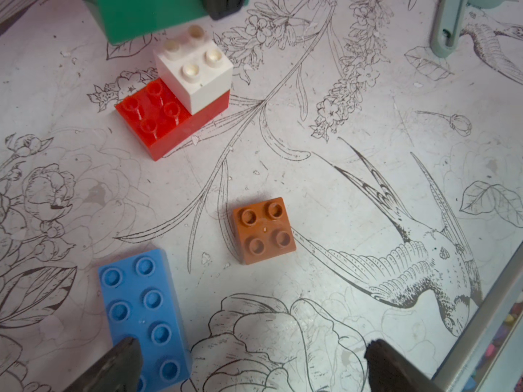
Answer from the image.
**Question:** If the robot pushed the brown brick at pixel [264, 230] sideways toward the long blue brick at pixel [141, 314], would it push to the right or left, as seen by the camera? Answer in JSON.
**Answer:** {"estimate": "left"}

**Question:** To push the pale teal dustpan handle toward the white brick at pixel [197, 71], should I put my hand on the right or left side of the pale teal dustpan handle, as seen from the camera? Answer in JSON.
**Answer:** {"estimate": "right"}

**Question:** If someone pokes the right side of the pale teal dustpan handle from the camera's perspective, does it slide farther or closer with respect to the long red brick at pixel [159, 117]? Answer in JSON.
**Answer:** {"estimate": "closer"}

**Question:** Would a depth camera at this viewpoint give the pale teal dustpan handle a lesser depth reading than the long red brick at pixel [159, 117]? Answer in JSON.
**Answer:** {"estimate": "no"}

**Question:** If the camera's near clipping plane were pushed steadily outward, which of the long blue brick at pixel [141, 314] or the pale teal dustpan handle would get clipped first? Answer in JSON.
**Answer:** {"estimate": "the long blue brick"}

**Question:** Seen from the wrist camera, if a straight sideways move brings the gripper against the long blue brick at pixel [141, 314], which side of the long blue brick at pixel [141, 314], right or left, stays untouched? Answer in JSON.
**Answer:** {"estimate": "left"}

